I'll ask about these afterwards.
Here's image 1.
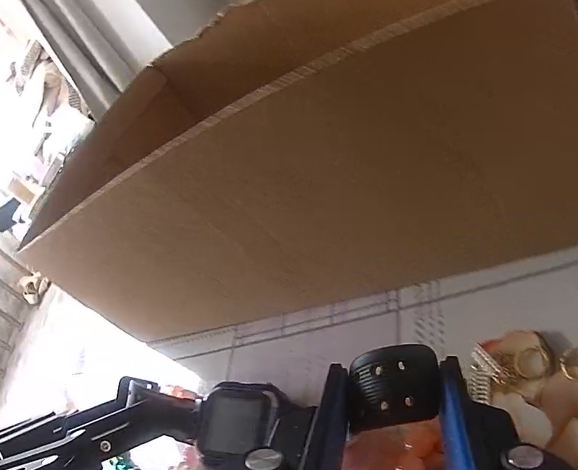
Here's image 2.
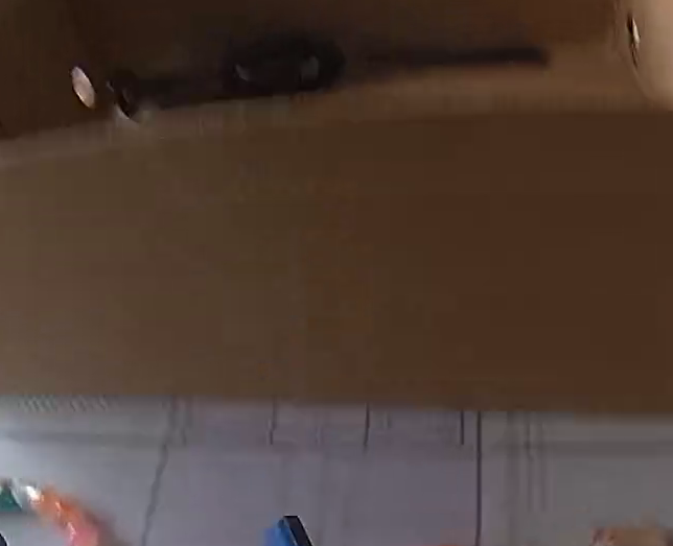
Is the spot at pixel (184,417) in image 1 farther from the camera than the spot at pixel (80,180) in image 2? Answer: yes
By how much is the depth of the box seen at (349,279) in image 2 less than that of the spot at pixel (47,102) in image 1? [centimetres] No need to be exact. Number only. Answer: 162
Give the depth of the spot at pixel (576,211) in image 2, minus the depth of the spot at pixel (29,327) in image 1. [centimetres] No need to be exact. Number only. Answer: -192
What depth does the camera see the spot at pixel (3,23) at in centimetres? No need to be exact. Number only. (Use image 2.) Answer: 26
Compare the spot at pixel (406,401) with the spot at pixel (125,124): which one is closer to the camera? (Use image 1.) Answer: spot at pixel (406,401)
